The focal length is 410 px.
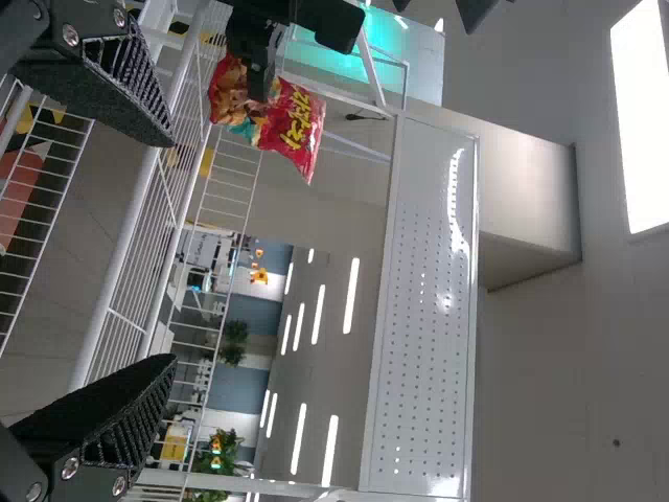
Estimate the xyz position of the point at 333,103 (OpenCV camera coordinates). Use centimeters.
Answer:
(-2.6, -71.7, 202.3)

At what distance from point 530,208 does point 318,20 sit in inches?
76.93

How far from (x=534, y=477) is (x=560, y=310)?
2.858 ft

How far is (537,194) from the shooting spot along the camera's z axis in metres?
2.177

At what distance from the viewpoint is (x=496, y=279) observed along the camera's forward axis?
8.522 feet

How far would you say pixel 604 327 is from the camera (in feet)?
6.197

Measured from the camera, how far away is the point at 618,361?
5.864ft

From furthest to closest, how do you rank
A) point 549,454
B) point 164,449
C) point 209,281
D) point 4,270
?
point 164,449 → point 209,281 → point 549,454 → point 4,270

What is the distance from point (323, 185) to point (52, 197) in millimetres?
1323

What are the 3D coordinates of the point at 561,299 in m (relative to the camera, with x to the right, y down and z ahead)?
(1.186, 0.273, 2.182)

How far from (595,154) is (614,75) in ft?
1.325

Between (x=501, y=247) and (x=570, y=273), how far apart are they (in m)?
0.402

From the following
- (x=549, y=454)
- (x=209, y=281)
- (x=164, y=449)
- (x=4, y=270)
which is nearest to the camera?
(x=4, y=270)

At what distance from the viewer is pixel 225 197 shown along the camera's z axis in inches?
79.41

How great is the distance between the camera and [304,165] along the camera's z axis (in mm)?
716

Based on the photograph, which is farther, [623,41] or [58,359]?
[623,41]

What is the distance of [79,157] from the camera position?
24.70 inches

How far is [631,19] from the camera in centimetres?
209.4

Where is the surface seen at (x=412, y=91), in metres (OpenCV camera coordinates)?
(0.401, -0.863, 2.254)

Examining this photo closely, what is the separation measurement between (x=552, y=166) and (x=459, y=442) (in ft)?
6.641

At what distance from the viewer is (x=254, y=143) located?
2.241 feet

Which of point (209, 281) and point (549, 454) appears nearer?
point (549, 454)

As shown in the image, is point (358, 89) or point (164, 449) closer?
point (358, 89)
